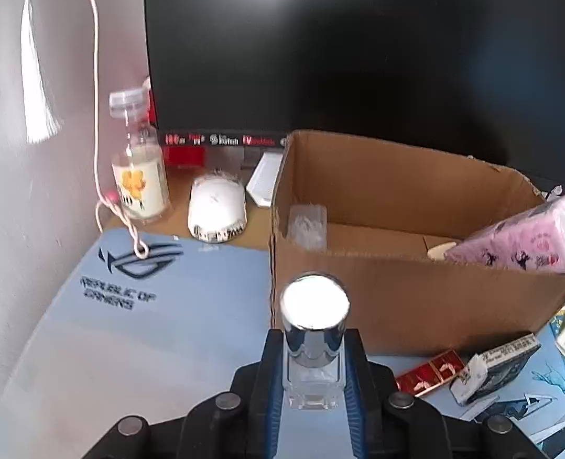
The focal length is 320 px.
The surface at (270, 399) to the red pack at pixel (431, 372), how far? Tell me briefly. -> From the surface at (270, 399) to the red pack at pixel (431, 372) it is 16.0cm.
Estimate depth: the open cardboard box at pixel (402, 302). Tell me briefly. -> The depth of the open cardboard box at pixel (402, 302) is 17.4cm.
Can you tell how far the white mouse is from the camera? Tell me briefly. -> The camera sees the white mouse at a depth of 31.9cm.
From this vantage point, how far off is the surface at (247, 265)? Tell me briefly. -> Seen from the camera, the surface at (247, 265) lies at a depth of 29.6cm.
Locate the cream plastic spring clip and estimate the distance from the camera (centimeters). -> I don't see any cream plastic spring clip in this image.
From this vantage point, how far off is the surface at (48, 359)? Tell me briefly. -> Along the camera's viewing axis, the surface at (48, 359) is 20.2cm out.
